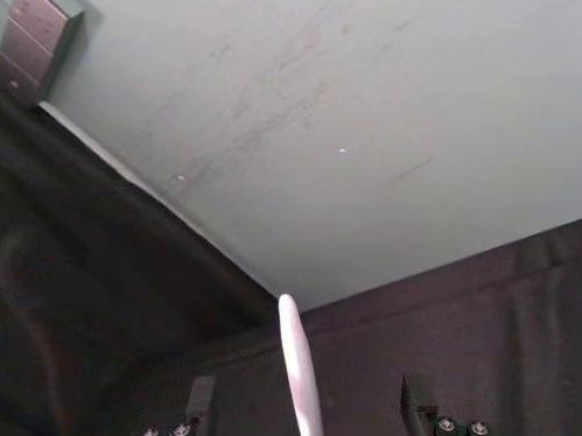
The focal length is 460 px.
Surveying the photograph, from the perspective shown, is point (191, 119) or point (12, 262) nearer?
point (191, 119)

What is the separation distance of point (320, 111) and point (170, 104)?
0.272 meters

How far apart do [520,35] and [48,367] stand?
960mm

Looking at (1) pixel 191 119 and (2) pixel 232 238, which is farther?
(2) pixel 232 238

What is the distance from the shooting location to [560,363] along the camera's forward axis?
28.3 centimetres

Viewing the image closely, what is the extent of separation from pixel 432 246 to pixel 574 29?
1.312ft

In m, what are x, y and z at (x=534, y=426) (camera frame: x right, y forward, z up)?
(0.144, 0.272, -0.123)

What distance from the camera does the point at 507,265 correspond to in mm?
356

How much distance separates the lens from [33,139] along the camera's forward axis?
0.882 metres

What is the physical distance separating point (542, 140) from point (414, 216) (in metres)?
0.230

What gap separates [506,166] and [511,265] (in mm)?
364

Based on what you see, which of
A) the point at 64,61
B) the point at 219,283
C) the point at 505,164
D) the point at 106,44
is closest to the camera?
the point at 505,164

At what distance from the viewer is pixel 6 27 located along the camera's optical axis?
0.752m

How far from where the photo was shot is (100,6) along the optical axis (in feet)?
2.325

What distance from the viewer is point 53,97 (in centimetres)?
88.5

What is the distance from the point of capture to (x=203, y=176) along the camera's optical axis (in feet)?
2.936

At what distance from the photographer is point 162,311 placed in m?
0.987

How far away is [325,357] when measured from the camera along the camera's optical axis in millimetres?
440

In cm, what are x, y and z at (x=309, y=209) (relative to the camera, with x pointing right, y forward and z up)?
(3.4, 85.5, 1.6)

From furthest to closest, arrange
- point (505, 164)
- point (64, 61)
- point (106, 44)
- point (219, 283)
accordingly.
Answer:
point (219, 283)
point (64, 61)
point (106, 44)
point (505, 164)

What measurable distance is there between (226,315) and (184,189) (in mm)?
303

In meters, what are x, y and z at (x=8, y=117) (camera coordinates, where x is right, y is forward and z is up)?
(-0.545, 0.866, 0.195)

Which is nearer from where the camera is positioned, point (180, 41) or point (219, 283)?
point (180, 41)
